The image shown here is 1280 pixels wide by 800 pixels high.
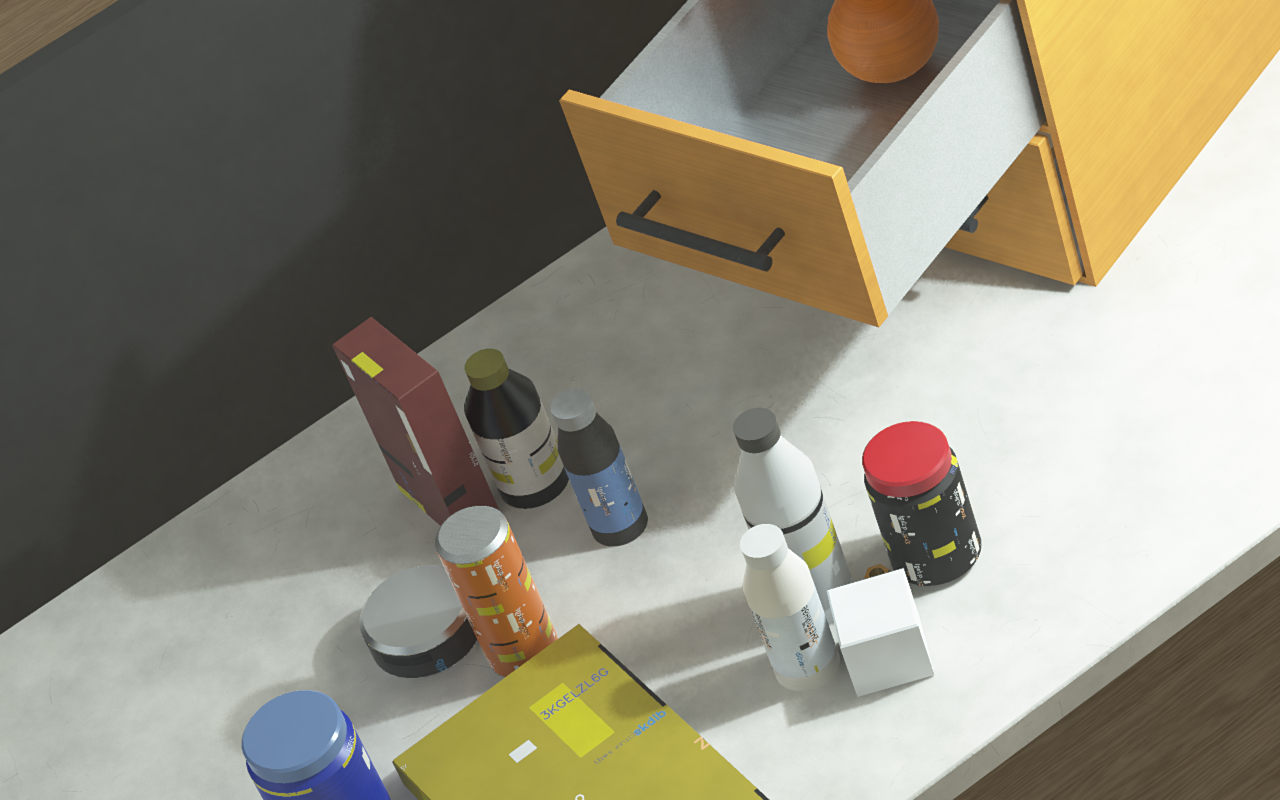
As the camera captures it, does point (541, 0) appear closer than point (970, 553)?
No

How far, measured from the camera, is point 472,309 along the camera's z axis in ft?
9.728

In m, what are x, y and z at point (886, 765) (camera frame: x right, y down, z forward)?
(0.166, 0.246, 2.377)

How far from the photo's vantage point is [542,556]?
260.1 cm

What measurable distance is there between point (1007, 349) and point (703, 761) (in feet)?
1.418

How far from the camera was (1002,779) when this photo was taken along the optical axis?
3460 millimetres

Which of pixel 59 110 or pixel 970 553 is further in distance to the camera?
pixel 59 110

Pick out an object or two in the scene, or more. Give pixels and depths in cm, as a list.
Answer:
- box (413, 422): 253.8 cm

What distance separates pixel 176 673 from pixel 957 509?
60.5cm

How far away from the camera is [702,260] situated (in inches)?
98.96

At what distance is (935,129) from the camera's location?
95.60 inches

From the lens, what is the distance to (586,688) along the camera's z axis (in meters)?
2.461

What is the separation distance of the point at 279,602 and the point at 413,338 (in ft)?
1.226

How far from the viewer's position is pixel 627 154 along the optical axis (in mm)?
2473

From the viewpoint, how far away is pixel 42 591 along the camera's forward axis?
2.856 meters

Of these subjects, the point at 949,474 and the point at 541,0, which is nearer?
the point at 949,474

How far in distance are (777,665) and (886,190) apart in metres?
0.335

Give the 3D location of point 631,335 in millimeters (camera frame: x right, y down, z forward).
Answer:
(-7, -50, 2742)
